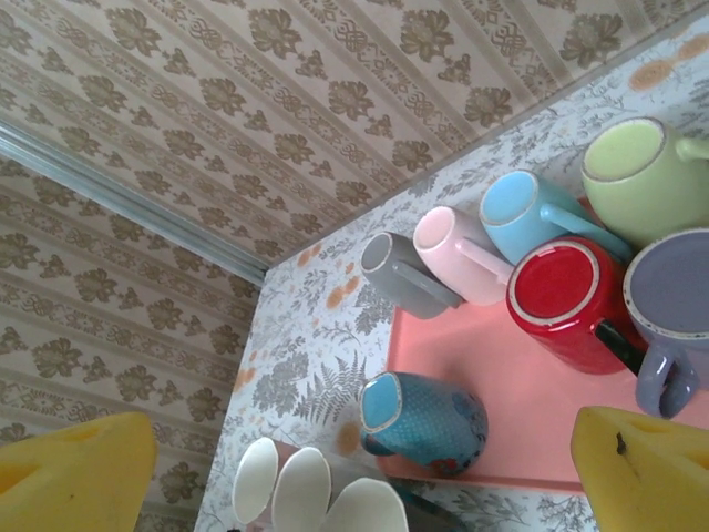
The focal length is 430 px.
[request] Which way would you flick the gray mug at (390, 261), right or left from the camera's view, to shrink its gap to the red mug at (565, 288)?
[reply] Right.
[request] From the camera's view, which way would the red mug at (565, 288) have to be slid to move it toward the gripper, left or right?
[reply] Left.
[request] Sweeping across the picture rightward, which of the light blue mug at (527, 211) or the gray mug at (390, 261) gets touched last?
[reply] The light blue mug.
